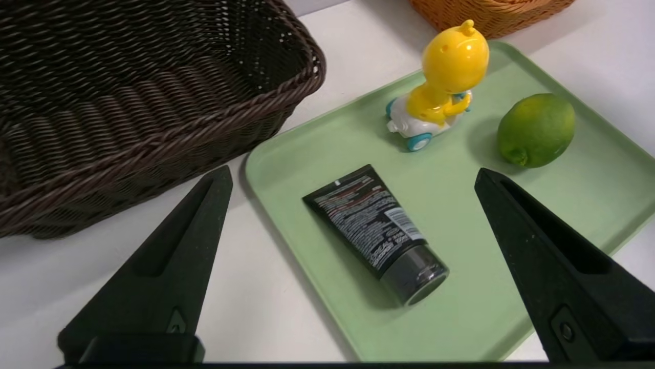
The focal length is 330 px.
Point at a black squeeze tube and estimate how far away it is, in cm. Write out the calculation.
Position in the image: (355, 204)
Edge pixels: (355, 254), (406, 215)
Apparent size = √((406 - 355)² + (254 - 215)²) = 64 px
Physical size ≈ 5.3 cm
Depth = focal length · physical size / apparent size = 330 · 5.3 / 64 = 27.3 cm
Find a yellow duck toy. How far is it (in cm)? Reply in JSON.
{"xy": [423, 111], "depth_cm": 31.4}
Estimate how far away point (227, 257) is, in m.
0.28
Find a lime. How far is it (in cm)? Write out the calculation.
Position in the image: (538, 123)
Edge pixels: (513, 106), (561, 154)
Apparent size = √((561 - 513)² + (154 - 106)²) = 68 px
Physical size ≈ 6.2 cm
Depth = focal length · physical size / apparent size = 330 · 6.2 / 68 = 30.1 cm
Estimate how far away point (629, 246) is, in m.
0.31
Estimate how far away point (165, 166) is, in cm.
25.4
